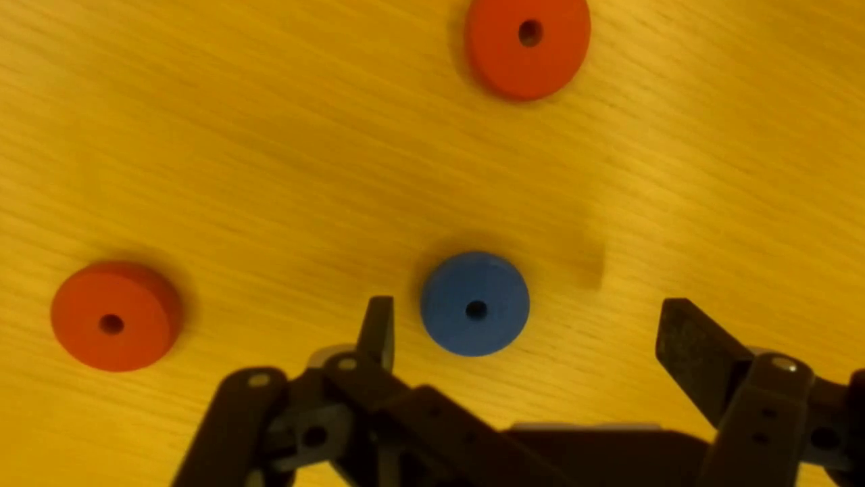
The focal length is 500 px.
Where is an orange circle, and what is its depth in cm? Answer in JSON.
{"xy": [524, 66], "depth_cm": 14.4}
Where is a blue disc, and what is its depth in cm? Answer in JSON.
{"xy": [476, 291], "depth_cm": 16.8}
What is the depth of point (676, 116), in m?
0.16
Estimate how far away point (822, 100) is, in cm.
16.7
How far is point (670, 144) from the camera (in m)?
0.17
